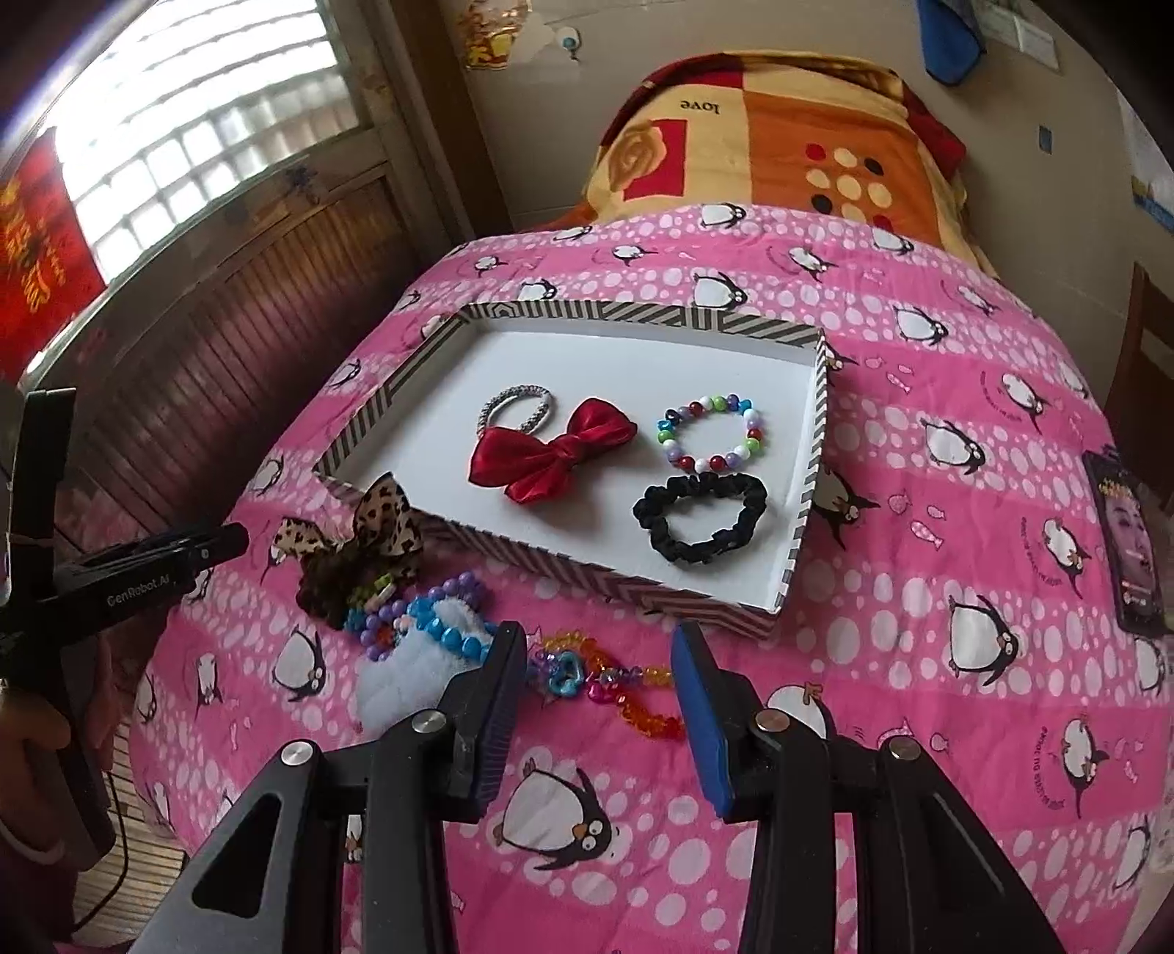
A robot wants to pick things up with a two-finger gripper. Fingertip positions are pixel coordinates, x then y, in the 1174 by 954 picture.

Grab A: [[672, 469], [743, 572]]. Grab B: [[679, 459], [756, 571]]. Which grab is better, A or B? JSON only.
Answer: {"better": "A", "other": "blocked"}

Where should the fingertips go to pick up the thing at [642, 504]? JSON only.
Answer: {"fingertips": [[674, 471], [738, 570]]}

